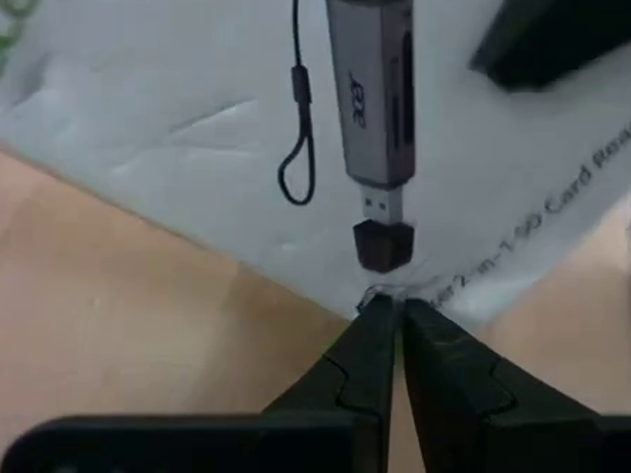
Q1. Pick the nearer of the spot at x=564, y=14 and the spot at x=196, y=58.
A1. the spot at x=564, y=14

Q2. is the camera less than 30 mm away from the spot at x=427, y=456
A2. nope

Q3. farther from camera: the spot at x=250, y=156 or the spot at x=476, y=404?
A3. the spot at x=250, y=156

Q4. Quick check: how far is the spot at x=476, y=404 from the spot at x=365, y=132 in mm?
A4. 48 mm

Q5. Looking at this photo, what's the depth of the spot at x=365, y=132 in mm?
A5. 82 mm

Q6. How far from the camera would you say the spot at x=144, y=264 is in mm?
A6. 99 mm

